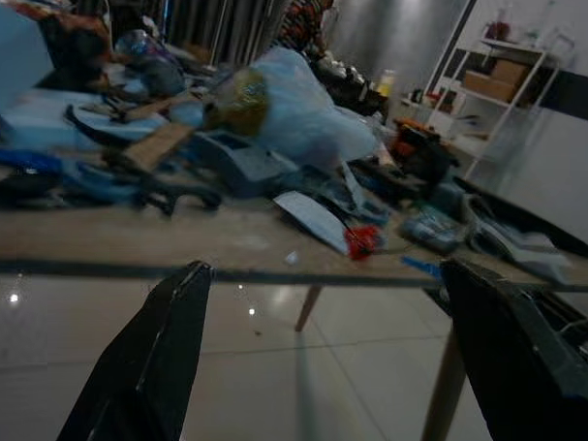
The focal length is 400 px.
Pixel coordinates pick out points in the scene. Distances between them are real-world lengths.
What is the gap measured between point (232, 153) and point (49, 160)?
172 millimetres

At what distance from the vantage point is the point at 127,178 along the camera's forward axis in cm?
35.2

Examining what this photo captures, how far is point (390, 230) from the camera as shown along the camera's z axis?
1.628 feet

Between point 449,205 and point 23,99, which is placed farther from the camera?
point 449,205

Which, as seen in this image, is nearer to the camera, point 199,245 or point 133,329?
point 133,329

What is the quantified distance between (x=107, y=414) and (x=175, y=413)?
1.9cm

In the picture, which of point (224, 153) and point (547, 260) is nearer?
point (224, 153)

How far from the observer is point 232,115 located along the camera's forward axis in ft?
1.601

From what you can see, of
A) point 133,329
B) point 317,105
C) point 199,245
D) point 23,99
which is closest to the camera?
point 133,329

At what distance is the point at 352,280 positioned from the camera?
1.207 ft

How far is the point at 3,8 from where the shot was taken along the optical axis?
0.371 metres

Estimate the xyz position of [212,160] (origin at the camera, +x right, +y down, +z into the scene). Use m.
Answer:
(-0.090, -0.067, 0.439)

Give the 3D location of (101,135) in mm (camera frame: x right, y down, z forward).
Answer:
(-201, -89, 412)

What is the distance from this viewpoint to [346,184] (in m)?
0.512

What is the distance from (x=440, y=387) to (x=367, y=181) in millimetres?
425

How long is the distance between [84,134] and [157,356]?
40.2 cm

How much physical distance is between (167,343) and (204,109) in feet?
1.602

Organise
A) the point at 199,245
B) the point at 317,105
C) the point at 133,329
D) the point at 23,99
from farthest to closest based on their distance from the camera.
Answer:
1. the point at 317,105
2. the point at 23,99
3. the point at 199,245
4. the point at 133,329

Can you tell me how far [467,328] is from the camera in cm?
9.5

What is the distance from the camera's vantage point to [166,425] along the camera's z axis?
7.1 cm

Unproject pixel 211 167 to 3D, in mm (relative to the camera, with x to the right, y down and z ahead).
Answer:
(-92, -60, 445)

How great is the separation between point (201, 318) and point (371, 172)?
0.557 m

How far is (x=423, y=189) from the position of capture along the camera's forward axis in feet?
2.039
